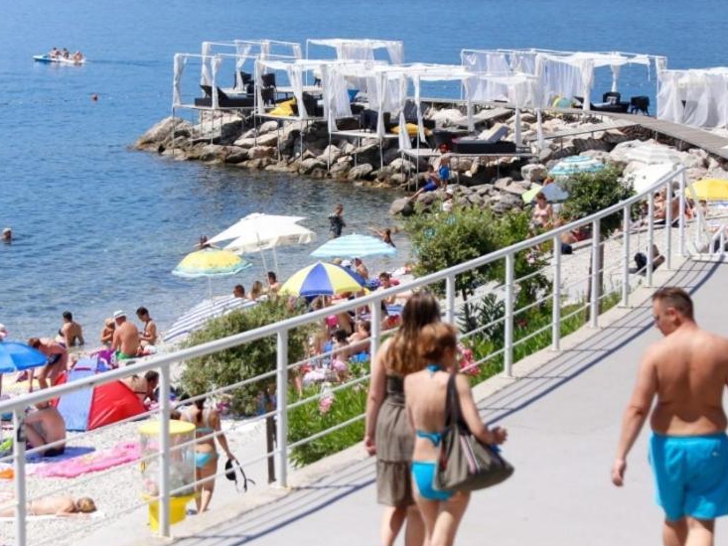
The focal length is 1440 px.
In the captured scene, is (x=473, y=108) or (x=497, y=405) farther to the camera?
(x=473, y=108)

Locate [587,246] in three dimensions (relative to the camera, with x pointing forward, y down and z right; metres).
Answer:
(20.24, -0.37, 3.15)

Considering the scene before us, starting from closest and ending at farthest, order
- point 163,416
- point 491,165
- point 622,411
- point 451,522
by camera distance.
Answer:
point 451,522 → point 163,416 → point 622,411 → point 491,165

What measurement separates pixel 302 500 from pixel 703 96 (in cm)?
3862

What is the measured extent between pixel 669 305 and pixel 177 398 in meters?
12.9

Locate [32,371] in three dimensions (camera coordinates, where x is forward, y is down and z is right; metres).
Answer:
(20.37, 1.39, -4.68)

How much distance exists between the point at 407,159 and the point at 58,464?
29.0 meters

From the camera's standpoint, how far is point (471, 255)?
45.2ft

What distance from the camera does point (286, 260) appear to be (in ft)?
106

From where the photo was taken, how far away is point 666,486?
525 centimetres

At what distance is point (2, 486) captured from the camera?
14.2 m

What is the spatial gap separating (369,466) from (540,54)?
41831mm

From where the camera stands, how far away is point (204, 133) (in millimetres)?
52572

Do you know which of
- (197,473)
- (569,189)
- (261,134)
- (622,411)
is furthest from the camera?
(261,134)

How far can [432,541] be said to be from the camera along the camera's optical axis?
16.9 feet

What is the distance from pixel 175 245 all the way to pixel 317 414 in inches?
1126

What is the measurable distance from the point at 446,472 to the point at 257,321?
26.9 ft

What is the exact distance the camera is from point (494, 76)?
4312 cm

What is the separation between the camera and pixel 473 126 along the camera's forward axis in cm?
4513

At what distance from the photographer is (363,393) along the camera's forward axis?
9371 millimetres

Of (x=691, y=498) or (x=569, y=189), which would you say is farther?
(x=569, y=189)

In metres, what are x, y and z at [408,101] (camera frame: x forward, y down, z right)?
(48.34, -5.76, 1.50)

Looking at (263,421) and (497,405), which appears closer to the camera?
(497,405)
